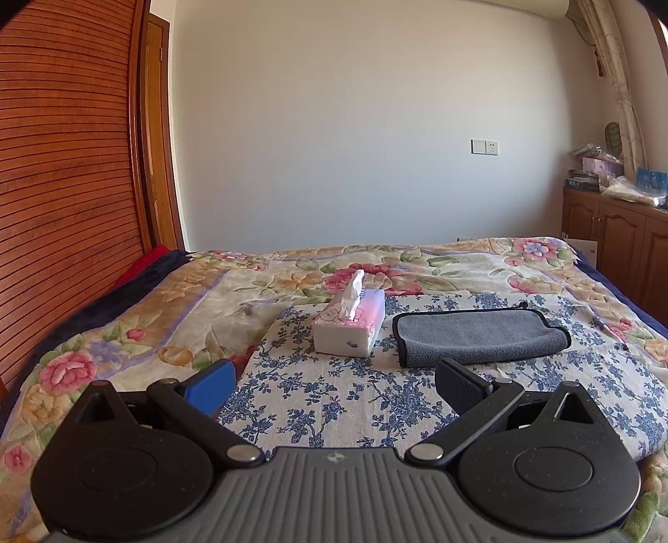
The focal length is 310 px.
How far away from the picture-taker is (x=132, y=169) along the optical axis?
30.64 inches

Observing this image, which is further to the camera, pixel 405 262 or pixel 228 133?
pixel 228 133

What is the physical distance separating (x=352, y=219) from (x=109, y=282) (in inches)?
54.26

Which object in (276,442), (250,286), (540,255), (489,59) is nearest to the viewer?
(276,442)

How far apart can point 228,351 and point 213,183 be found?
157.5 centimetres

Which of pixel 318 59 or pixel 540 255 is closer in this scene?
pixel 540 255

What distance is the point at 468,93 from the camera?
1.442 metres

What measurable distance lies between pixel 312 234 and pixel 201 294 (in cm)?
118.4

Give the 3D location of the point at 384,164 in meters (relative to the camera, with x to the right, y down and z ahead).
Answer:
(0.274, -0.716, 1.668)

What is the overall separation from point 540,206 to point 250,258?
1.750 metres

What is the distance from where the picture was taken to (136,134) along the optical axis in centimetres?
75.6

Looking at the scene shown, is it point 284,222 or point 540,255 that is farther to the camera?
point 284,222

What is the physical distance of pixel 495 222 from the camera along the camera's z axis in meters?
1.710

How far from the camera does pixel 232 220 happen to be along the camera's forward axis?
6.165ft

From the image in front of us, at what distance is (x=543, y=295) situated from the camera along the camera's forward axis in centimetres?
62.1

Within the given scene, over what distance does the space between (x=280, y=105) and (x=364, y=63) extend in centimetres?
55.4

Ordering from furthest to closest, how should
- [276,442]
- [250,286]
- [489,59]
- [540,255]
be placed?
[489,59]
[540,255]
[250,286]
[276,442]

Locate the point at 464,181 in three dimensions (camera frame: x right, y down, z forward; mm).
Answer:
(748, -633, 1648)

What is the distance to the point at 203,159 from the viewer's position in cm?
173.2

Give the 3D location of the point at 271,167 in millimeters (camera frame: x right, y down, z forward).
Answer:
(-392, -728, 1729)

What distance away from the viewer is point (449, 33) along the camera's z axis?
130.0cm

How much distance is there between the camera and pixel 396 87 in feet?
4.871

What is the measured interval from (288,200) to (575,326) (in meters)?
1.643
